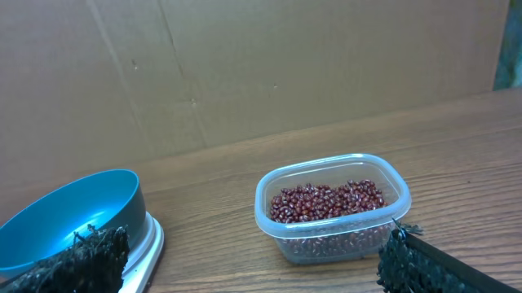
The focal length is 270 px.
With 50 centimetres more along my pointing direction, would I still be short of the blue scoop?
A. Yes
B. No
Answer:
B
The blue scoop, left or right of the fingertips, and how much?
A. 23.8 centimetres left
B. 23.8 centimetres right
Answer:
A
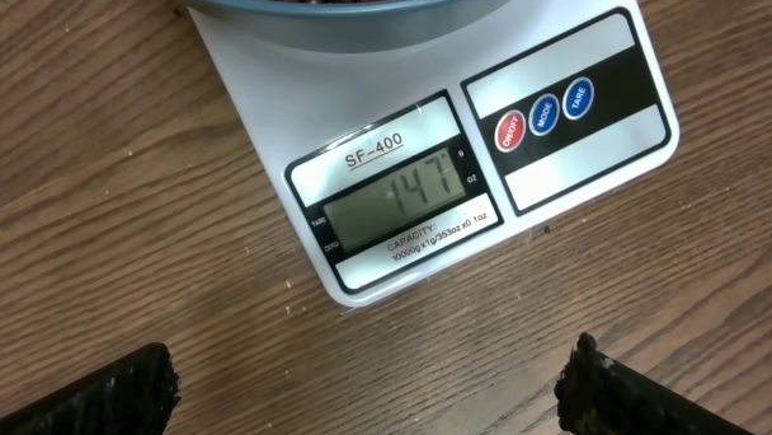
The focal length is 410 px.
With 4.2 centimetres more along my pointing direction, would I still be short of the bowl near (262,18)?
A. Yes
B. No
Answer:
B
The bowl, left or right of the fingertips, and how much?
A. 2.1 centimetres right
B. 2.1 centimetres left
Answer:
B
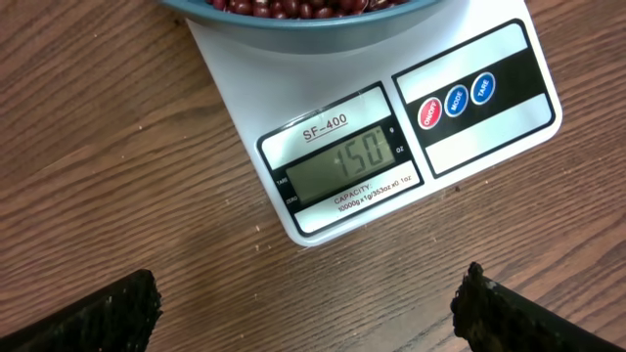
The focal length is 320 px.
With 20 centimetres more along my pointing direction, would I still be short of the scale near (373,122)?
A. Yes
B. No
Answer:
B
The scale, left or right of the fingertips, and how much?
A. 3.0 centimetres right
B. 3.0 centimetres left
Answer:
A
